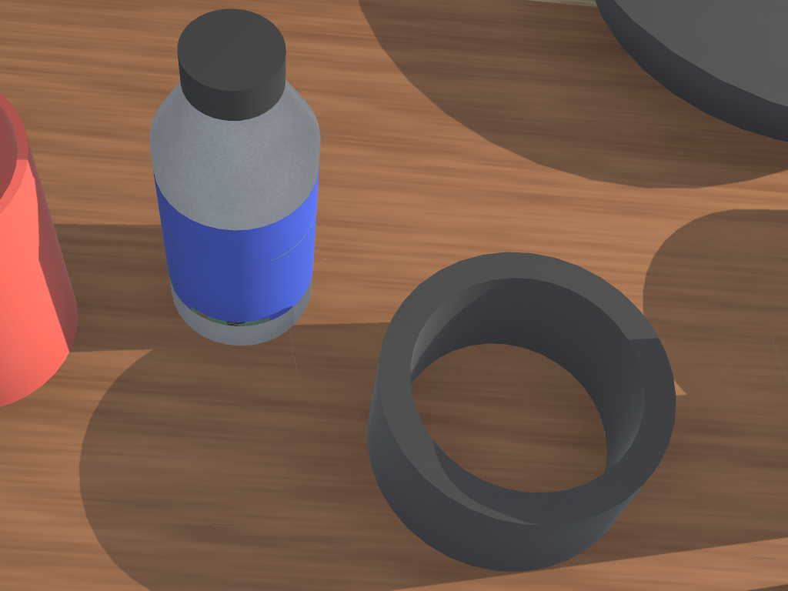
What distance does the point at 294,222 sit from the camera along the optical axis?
0.36 meters

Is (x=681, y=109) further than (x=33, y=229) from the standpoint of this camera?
Yes

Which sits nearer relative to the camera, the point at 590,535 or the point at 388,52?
the point at 590,535

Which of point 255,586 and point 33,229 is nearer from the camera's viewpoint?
point 33,229

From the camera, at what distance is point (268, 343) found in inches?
16.52

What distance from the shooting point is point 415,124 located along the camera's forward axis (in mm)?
476

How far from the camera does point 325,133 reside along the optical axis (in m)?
0.47

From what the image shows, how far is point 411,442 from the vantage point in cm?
35.3

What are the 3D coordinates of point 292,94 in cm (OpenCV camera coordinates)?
(-3.0, -6.0, 34.1)

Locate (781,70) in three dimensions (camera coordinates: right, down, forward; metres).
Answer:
(0.170, -0.099, 0.505)

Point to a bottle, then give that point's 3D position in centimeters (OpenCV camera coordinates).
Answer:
[236, 181], at (-4.6, -3.3, 33.6)

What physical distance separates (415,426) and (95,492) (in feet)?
0.37

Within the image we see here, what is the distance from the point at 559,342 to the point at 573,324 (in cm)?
1.6

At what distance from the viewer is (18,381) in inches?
15.35

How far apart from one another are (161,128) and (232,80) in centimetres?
3.9

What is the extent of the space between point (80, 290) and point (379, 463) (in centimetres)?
13.1

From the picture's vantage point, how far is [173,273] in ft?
1.30

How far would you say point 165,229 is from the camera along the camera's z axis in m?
0.38
